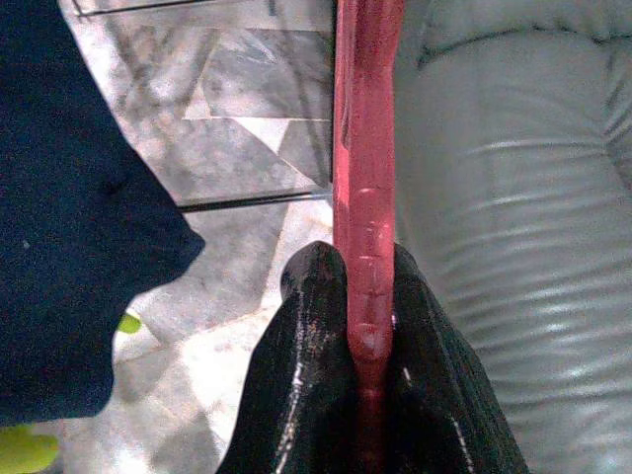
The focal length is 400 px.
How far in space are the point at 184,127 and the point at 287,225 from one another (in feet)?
1.120

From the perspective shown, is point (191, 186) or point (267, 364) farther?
point (191, 186)

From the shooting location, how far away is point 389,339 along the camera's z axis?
62mm

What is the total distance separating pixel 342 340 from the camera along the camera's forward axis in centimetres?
6.2

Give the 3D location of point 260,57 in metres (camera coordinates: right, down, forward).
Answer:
(-0.137, -0.445, 1.006)

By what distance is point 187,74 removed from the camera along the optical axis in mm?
975

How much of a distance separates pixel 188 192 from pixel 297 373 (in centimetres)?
86.8

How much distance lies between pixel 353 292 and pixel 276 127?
0.904m

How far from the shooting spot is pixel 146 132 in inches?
35.86

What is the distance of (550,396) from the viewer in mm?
355

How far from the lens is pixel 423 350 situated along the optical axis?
0.059m

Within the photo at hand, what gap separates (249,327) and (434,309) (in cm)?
74.5

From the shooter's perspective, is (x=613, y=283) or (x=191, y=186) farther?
(x=191, y=186)

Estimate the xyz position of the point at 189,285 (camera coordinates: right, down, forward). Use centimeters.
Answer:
(-25.0, 10.2, 79.9)

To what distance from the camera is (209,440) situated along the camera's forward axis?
0.703 meters

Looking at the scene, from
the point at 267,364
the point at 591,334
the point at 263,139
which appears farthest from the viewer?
the point at 263,139

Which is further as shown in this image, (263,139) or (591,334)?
(263,139)

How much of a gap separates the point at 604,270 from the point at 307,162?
0.628m

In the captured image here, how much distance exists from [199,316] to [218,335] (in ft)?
0.172

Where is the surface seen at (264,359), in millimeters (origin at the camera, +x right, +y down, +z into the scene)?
(-8, 19, 61)

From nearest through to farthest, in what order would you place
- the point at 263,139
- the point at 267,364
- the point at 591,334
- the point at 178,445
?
the point at 267,364 < the point at 591,334 < the point at 178,445 < the point at 263,139

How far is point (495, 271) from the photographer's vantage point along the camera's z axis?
40.0 cm

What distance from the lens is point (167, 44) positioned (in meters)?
1.002
